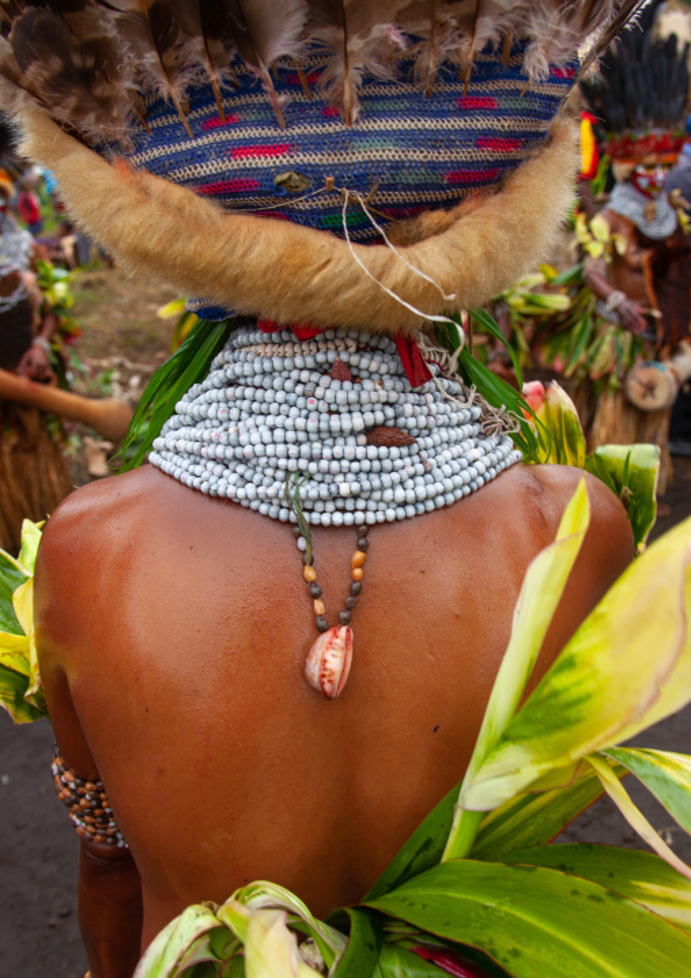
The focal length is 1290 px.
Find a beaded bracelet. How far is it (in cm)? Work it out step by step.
Position in the image: (86, 804)
Opposite edges: (53, 747), (119, 848)
Size in the image = sqrt((119 - 53)^2 + (848 - 747)^2) = 121 px
Actual size ≈ 8.5 cm
Distance = focal length * actual size / size in the image = 1290 * 8.5 / 121 = 90.6 cm
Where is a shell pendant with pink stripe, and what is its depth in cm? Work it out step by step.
Position in the image: (331, 661)
Opposite edges: (323, 693), (340, 626)
Size in the image = sqrt((340 - 323)^2 + (693 - 626)^2) = 69 px
Actual size ≈ 3.9 cm
Distance = focal length * actual size / size in the image = 1290 * 3.9 / 69 = 72.9 cm
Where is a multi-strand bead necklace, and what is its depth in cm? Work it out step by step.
Position in the image: (329, 448)
Opposite edges: (177, 407), (476, 489)
Size in the image = sqrt((476 - 177)^2 + (489 - 407)^2) = 310 px
Actual size ≈ 18.9 cm
Distance = focal length * actual size / size in the image = 1290 * 18.9 / 310 = 78.6 cm
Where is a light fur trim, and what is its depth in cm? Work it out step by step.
Position in the image: (310, 253)
Opposite edges: (74, 216), (547, 253)
Size in the image = sqrt((547 - 74)^2 + (253 - 216)^2) = 474 px
Actual size ≈ 28.2 cm
Distance = focal length * actual size / size in the image = 1290 * 28.2 / 474 = 76.7 cm
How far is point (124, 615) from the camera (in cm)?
76.3
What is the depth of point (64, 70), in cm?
76.3
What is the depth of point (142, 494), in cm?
80.5
